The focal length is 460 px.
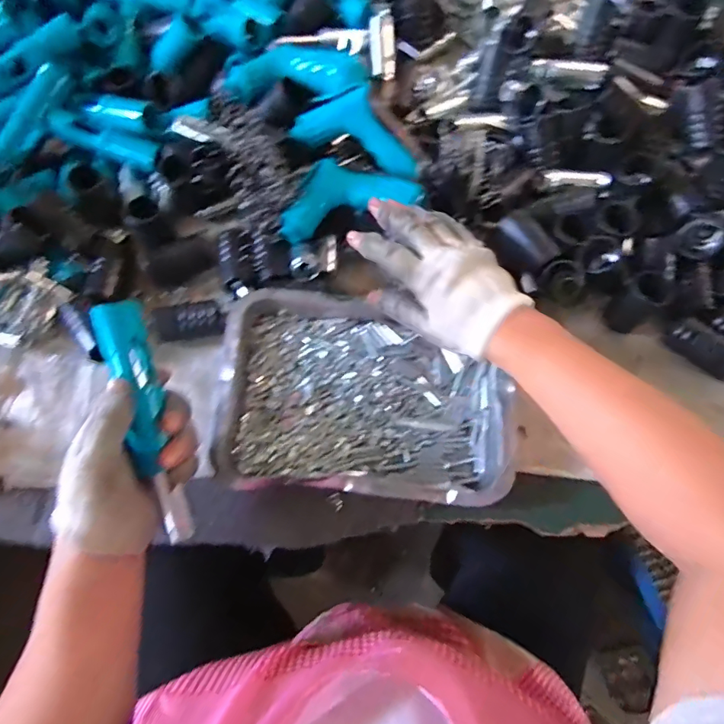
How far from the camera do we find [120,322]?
30.3 centimetres

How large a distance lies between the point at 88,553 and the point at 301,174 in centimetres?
36.6

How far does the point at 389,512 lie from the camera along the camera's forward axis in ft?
1.306

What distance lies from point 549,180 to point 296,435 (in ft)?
1.148

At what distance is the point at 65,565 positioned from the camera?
0.978 feet

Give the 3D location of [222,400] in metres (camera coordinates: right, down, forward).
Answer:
(-0.120, 0.033, 0.395)

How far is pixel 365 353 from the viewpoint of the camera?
434mm

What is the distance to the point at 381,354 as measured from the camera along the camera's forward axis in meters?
0.434

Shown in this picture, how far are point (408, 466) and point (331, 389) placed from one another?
98 millimetres

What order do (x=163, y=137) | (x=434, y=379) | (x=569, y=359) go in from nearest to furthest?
(x=569, y=359)
(x=434, y=379)
(x=163, y=137)

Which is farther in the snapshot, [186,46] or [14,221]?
[186,46]

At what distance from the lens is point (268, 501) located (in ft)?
1.311

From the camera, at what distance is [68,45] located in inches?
19.93

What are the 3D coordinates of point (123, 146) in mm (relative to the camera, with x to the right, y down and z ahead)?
(-254, -230, 491)

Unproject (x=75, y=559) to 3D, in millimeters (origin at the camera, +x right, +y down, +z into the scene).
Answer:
(-185, 128, 297)

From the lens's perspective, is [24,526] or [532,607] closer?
[24,526]

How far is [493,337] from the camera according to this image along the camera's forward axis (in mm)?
339

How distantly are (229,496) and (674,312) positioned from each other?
45.0cm

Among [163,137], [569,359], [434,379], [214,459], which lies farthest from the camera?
[163,137]

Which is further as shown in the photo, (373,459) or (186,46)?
(186,46)

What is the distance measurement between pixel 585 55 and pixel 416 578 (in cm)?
87.5

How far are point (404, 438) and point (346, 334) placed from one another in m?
0.112

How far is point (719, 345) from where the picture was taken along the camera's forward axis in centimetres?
41.1
